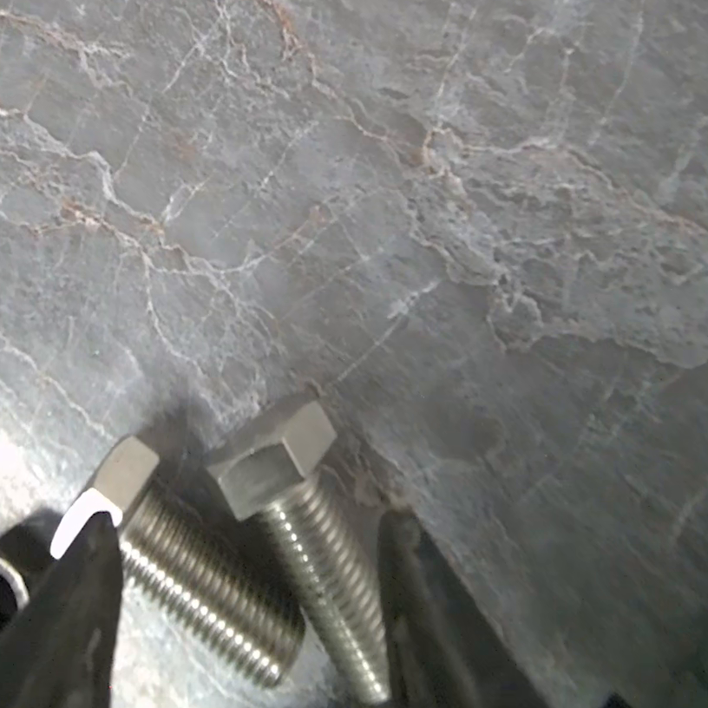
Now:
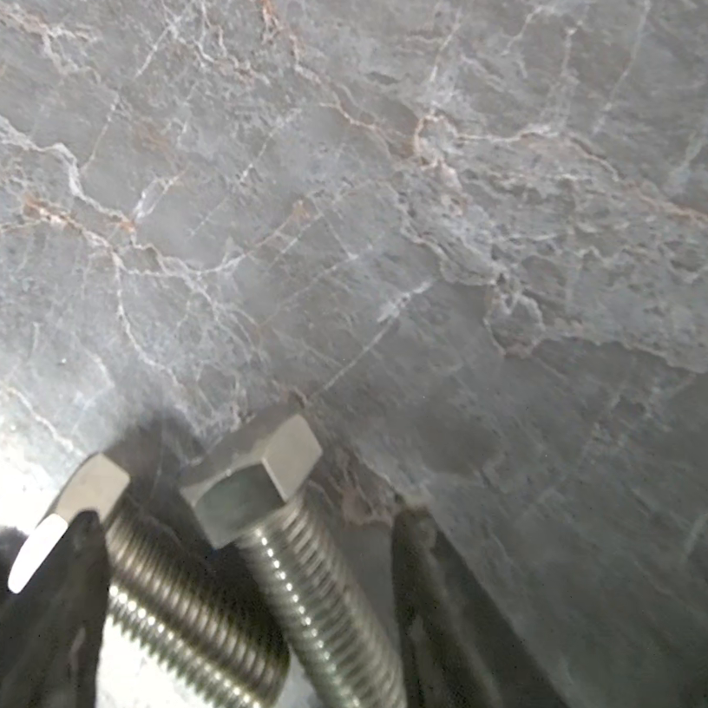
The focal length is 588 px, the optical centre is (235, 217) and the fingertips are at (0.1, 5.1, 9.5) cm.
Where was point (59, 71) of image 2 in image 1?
[94, 85]
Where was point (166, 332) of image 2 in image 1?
[191, 326]
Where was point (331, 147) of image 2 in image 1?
[345, 157]
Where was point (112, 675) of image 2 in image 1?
[139, 646]
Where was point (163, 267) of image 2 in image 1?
[189, 266]
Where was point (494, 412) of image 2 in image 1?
[495, 403]
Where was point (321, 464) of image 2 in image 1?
[334, 449]
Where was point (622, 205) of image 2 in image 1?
[615, 212]
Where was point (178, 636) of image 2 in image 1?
[202, 603]
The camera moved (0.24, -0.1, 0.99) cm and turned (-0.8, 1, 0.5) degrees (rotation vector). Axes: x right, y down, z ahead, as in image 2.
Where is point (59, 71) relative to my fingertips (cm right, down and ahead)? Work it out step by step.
In image 1: (94, 85)
Lens distortion: small
Without the rotation = (94, 85) rotated by (0.8, -1, -0.5) degrees = (81, 77)
Parallax in x = 81 − 59 = 22 px
Pixels from centre = 81 − 235 = -154 px
Depth = (focal length × move right − pixels from centre × move ahead) ÷ parallax = (588 × 0.24 − (-154) × 0.99) ÷ 22 = (141.12 − (-152.46)) ÷ 22 = 293.58 ÷ 22 = 13.3 cm
Right of the camera ≈ -4.0 cm
Down from the camera ≈ -3.1 cm
Offset = (right, down, depth) − fingertips = (-4.0, -3.1, 13.3) − (0.1, 5.1, 9.5) = (-4.1, -8.2, 3.8) cm
Would closing now pinch that exact spot? no
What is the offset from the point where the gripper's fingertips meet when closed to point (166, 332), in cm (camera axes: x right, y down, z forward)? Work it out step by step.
In image 1: (191, 326)
Lens distortion: small
Without the rotation = (191, 326) rotated by (0.8, -1, -0.5) degrees = (182, 318)
Parallax in x = 182 − 166 = 16 px
Pixels from centre = 182 − 235 = -53 px
Depth = (focal length × move right − pixels from centre × move ahead) ÷ parallax = (588 × 0.24 − (-53) × 0.99) ÷ 16 = (141.12 − (-52.47)) ÷ 16 = 193.59 ÷ 16 = 12.1 cm
Right of the camera ≈ -1.4 cm
Down from the camera ≈ 2.2 cm
Offset = (right, down, depth) − fingertips = (-1.4, 2.2, 12.1) − (0.1, 5.1, 9.5) = (-1.5, -2.9, 2.6) cm
Would closing now pinch that exact spot? no
